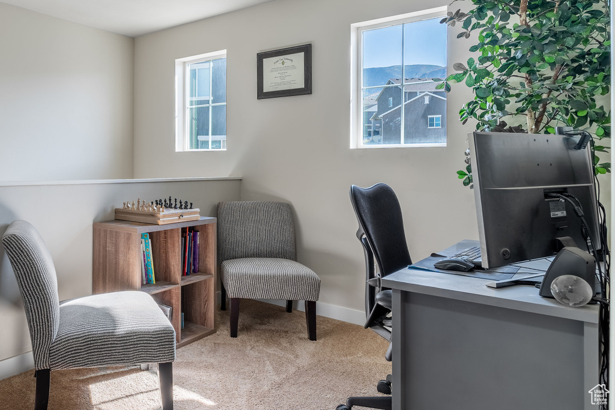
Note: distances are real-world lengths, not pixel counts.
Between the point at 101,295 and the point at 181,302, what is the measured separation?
83 cm

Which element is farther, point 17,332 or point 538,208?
point 17,332

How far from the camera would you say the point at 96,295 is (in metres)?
2.11

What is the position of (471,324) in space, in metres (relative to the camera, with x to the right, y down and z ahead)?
(0.48, 0.35, 1.25)

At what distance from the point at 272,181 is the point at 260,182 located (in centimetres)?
12

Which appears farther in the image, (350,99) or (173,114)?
(173,114)

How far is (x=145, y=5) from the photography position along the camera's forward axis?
3.35 m

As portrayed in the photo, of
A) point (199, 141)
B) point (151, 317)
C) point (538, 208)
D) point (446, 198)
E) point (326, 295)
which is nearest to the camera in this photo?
point (538, 208)

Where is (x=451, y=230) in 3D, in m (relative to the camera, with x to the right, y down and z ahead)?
(0.89, 0.16, 2.64)

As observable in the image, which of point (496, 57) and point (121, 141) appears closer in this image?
point (496, 57)

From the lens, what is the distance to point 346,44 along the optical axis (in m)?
2.94

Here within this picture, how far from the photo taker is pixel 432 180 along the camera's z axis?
2.68 m

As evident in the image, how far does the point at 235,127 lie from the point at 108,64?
1.49 m

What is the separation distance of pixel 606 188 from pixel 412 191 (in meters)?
1.02

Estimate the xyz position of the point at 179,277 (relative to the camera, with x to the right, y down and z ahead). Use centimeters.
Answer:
(-76, 43, 256)

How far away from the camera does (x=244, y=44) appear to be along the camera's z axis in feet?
11.3

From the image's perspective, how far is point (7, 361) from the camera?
216cm

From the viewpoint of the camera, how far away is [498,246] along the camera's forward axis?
46.0 inches

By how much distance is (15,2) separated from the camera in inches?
128

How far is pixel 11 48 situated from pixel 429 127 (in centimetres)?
320

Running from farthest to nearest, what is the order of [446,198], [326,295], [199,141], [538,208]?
[199,141] > [326,295] > [446,198] > [538,208]

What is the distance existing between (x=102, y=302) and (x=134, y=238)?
1.40 ft

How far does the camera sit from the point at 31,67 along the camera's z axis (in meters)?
3.44
